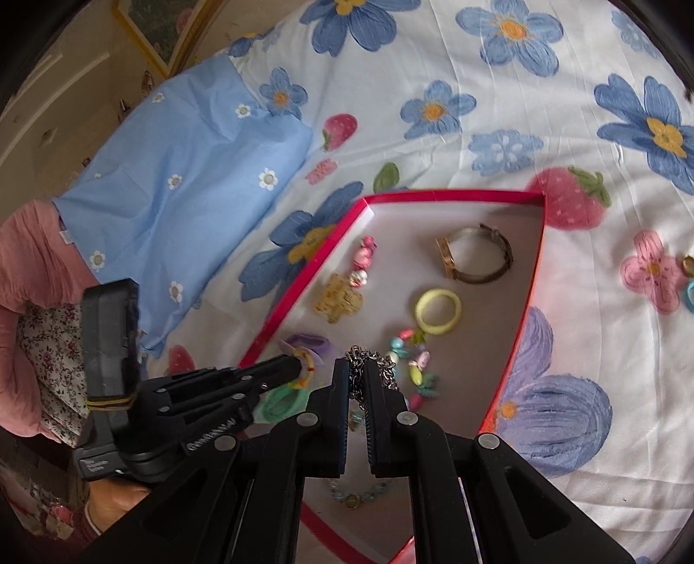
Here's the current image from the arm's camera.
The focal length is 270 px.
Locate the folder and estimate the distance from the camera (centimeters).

I don't see any folder in this image.

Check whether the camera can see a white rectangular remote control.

Nope

